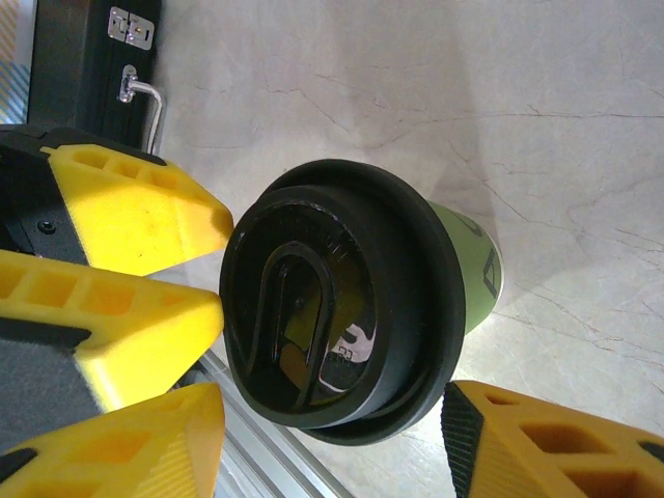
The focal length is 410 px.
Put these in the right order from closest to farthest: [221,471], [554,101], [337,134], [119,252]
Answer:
[119,252] < [554,101] < [337,134] < [221,471]

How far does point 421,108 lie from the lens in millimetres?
234

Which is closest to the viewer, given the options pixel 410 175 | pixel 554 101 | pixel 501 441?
pixel 501 441

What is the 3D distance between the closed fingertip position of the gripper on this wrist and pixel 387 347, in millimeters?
19

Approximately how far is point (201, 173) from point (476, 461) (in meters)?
0.352

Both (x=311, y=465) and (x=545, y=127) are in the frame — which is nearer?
(x=545, y=127)

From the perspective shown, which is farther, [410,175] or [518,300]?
[410,175]

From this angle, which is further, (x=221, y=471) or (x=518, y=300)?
(x=221, y=471)

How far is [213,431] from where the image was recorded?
86 mm

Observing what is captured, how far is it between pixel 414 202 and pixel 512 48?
0.143 m

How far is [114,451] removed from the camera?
71 millimetres

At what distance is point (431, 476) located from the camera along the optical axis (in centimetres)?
23.1

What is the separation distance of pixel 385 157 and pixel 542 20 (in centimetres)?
10.3

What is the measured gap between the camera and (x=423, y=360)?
11.0 cm

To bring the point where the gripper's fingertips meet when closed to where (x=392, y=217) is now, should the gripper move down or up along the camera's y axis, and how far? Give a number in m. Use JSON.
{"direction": "up", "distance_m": 0.044}

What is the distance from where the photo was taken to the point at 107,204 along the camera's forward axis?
14.3 centimetres

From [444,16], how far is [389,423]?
216mm

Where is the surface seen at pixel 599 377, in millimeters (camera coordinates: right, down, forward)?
(121, 56, 180)

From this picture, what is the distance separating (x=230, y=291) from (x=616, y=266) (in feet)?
0.534

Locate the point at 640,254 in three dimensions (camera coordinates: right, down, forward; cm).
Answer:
(13.2, 0.2, 17.0)

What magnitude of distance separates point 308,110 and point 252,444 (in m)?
0.266

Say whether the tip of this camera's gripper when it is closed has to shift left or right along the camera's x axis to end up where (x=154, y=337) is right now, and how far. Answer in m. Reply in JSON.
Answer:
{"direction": "left", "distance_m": 0.043}

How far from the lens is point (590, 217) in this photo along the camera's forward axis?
0.595 ft

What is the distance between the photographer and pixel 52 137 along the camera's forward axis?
0.465 feet

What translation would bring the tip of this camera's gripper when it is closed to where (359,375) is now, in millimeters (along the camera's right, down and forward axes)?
(7, -1, 18)

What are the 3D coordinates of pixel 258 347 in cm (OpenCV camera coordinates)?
(-2.2, 3.1, 12.9)

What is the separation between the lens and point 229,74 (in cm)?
34.8
